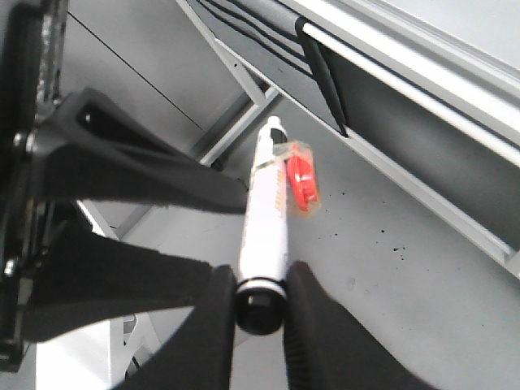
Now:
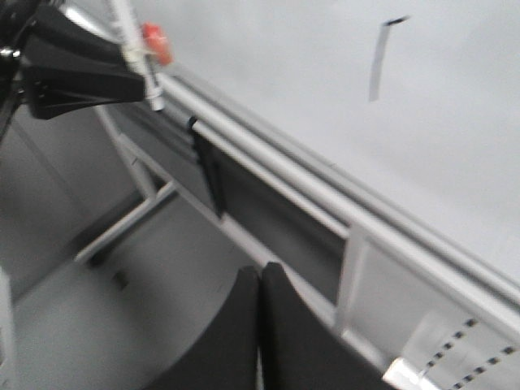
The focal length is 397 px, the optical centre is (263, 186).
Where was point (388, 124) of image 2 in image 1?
out of view
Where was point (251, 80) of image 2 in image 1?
out of view
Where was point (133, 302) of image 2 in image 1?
hidden
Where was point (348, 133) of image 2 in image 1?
out of view
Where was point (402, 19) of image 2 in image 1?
out of view
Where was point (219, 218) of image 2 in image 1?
[343, 135]
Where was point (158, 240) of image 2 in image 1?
hidden
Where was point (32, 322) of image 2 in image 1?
[169, 229]
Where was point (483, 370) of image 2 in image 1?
out of view
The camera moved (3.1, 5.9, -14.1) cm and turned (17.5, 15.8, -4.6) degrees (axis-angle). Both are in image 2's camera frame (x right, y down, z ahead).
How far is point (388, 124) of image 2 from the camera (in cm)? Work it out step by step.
Match in image 1: out of view, so can't triangulate
Depth ≈ 29.8 cm
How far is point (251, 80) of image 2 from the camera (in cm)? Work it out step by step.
Match in image 1: out of view, so can't triangulate
Depth ≈ 39.3 cm
